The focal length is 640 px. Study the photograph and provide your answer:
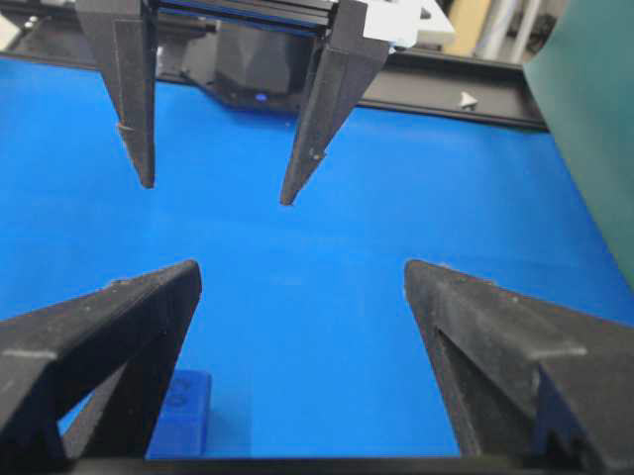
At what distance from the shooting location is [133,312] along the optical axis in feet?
0.377

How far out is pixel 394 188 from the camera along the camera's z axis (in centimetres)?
66.4

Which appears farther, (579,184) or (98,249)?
(579,184)

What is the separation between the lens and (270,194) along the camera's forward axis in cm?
62.3

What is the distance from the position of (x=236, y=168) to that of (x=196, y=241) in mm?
117

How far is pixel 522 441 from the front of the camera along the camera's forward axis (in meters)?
0.104

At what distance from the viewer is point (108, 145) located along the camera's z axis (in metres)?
0.631

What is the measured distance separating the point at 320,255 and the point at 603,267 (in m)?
0.283

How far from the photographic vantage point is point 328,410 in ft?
1.489

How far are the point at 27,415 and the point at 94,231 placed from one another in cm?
48.3

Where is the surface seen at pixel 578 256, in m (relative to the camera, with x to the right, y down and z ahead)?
(0.260, 0.010, 0.633)

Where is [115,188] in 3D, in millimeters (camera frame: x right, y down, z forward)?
(-180, -52, 586)

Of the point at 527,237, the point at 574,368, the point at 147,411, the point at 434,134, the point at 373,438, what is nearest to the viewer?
the point at 574,368

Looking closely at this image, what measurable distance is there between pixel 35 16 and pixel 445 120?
0.526 meters

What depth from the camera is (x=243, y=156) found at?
2.160 feet

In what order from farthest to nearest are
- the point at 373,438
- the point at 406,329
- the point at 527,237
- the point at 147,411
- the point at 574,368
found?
1. the point at 527,237
2. the point at 406,329
3. the point at 373,438
4. the point at 147,411
5. the point at 574,368

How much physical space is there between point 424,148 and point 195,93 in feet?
0.874

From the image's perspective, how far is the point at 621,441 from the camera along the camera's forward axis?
0.077 m

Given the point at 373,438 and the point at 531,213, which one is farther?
the point at 531,213

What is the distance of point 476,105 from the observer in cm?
80.6

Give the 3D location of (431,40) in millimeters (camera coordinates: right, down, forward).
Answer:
(197, -345, 1078)

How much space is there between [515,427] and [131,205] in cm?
50.8
